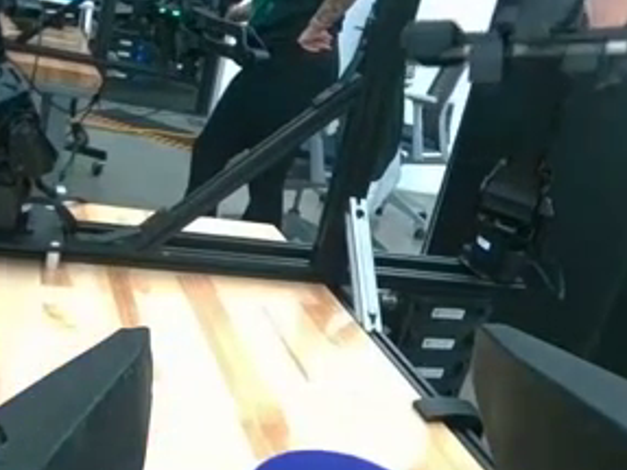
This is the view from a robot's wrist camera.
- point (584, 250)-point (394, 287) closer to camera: Point (394, 287)
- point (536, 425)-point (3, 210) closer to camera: Point (536, 425)
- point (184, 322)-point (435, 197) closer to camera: Point (184, 322)
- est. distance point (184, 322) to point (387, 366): 20.2 cm
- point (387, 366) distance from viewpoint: 69.6 cm
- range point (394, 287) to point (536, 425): 81.9 cm
